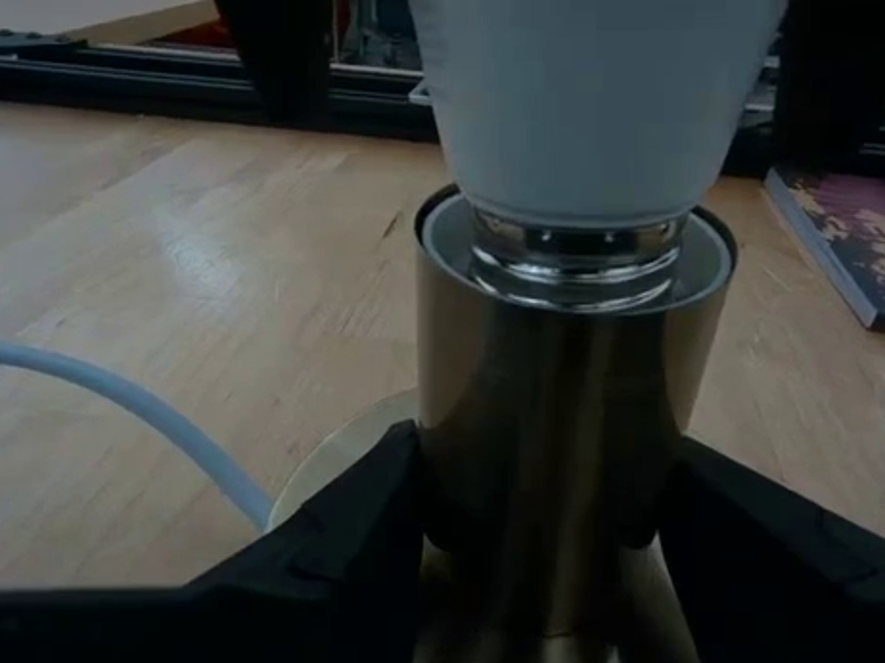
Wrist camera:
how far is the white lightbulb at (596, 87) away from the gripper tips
2.8in.
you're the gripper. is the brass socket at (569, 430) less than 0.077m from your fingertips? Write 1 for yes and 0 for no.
1
